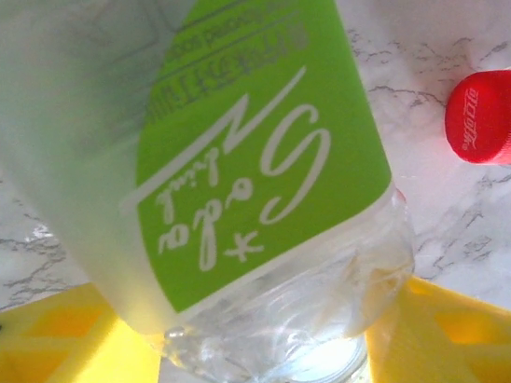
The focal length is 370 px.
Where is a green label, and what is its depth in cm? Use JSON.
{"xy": [260, 154], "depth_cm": 6.2}
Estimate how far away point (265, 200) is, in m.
0.063
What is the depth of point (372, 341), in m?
0.088
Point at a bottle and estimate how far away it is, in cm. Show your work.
Position in the image: (501, 118)
Opposite edges: (502, 70), (502, 164)
Size in the image = 164 - 70 = 94 px
True size ≈ 2.8 cm
Depth = focal length * true size / size in the image = 370 * 2.8 / 94 = 11.0 cm
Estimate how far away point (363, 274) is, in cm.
7.4
